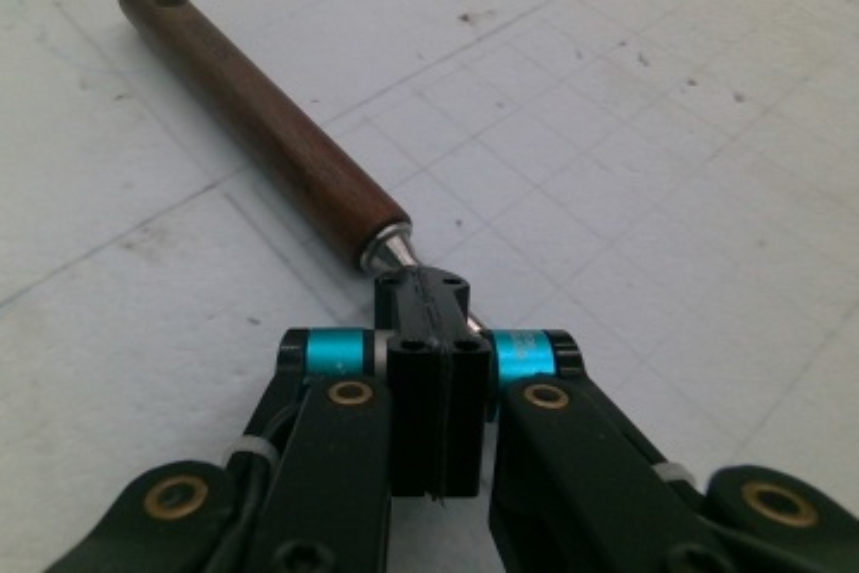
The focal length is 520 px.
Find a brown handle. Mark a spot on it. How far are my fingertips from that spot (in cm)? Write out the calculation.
Where the fingertips would meet: pixel (412, 320), depth ~ 11.4 cm
Brown handle: pixel (351, 208), depth ~ 9.9 cm
Ahead = object depth - fingertip depth = 9.9 - 11.4 = -1.5 cm
Right of the fingertips ~ -1.3 cm
Down from the fingertips ~ -2.2 cm
Distance = sqrt(ahead**2 + right**2 + down**2) = sqrt((-1.5)**2 + (-1.3)**2 + (-2.2)**2) = 3.0 cm
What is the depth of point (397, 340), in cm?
7.7
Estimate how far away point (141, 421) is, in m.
0.105
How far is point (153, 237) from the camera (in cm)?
12.8
